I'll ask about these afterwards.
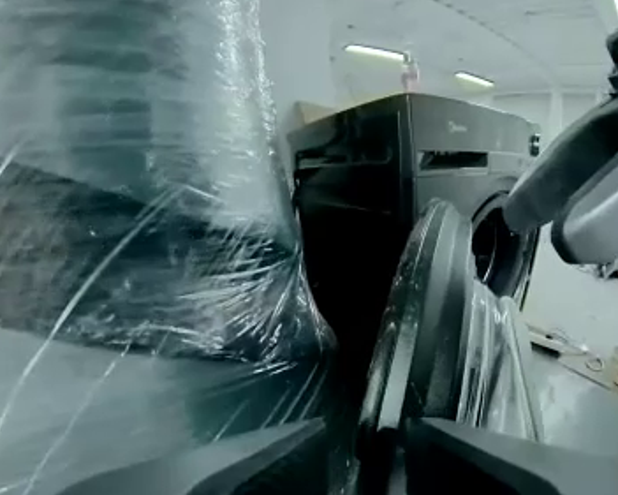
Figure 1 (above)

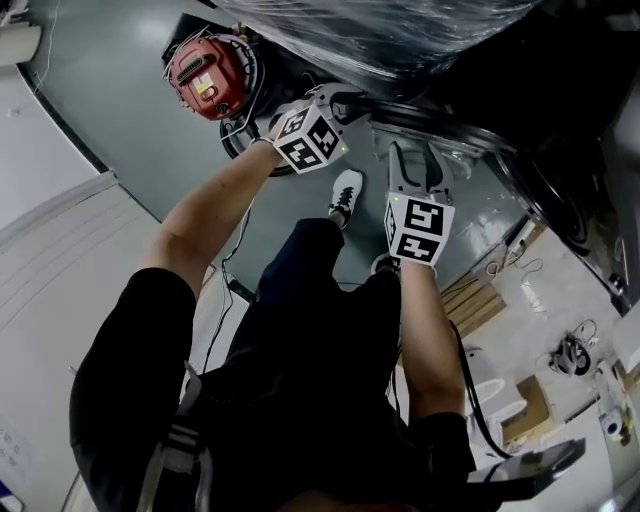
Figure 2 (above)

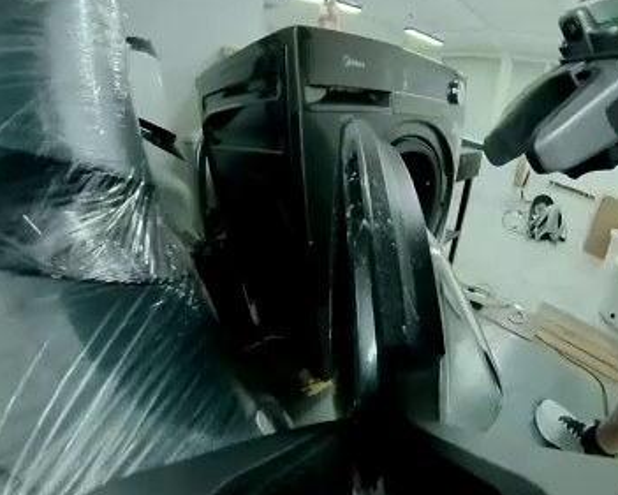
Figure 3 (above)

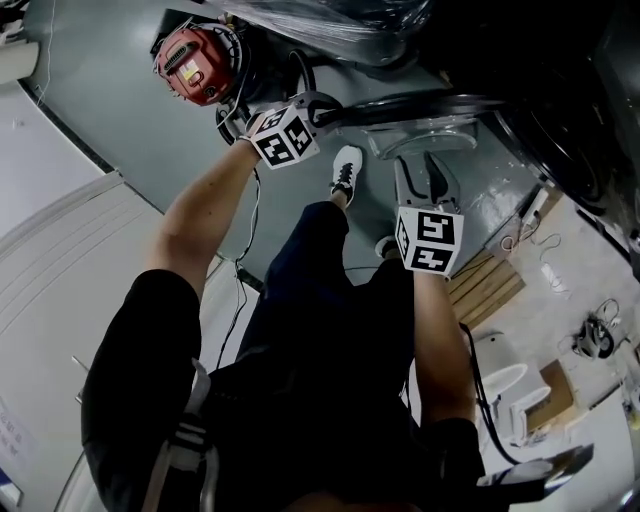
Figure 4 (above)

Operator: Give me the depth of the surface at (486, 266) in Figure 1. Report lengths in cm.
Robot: 72.0
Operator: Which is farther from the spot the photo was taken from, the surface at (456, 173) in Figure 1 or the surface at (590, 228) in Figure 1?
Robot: surface at (456, 173) in Figure 1
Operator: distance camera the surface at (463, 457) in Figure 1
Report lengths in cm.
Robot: 6.0
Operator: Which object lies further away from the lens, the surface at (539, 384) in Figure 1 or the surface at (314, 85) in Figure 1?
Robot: surface at (314, 85) in Figure 1
